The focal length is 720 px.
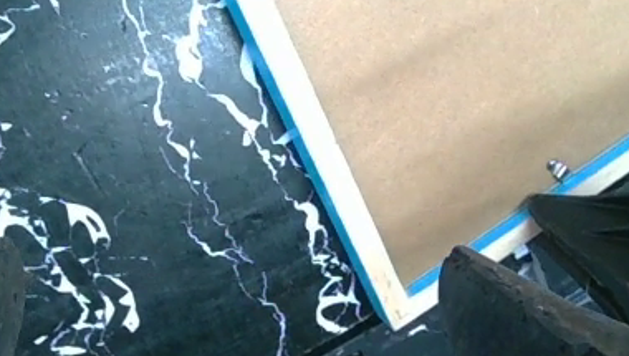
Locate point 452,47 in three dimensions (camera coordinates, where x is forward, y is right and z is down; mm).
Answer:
(365, 68, -65)

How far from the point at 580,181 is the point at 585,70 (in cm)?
6.4

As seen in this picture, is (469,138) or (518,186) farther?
(518,186)

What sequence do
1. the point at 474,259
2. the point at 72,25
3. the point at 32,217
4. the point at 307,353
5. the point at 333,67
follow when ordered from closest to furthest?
the point at 474,259 < the point at 72,25 < the point at 32,217 < the point at 333,67 < the point at 307,353

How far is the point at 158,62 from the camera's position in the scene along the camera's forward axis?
0.313 m

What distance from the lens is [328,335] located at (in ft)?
1.350

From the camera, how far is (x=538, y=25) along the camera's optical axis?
1.254 ft

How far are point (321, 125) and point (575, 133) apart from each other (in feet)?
0.543

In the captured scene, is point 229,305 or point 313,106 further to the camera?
point 229,305

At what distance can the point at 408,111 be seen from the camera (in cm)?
36.6

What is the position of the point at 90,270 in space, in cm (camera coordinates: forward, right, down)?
(33.4, -10.7, 4.4)

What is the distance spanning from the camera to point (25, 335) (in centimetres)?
33.1

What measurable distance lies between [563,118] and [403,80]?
11.0 cm

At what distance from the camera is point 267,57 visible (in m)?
0.320

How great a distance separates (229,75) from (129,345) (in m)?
0.146

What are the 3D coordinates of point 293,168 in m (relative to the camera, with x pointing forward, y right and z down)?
(0.362, -0.011, -0.005)

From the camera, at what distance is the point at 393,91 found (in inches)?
14.11

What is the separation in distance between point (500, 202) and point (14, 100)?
26.6 centimetres

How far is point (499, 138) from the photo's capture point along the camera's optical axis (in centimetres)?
39.9

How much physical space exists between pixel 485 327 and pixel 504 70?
0.278 metres

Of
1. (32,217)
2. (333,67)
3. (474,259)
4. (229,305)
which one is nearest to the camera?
(474,259)

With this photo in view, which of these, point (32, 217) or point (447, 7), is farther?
point (447, 7)

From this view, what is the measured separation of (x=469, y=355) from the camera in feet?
0.445
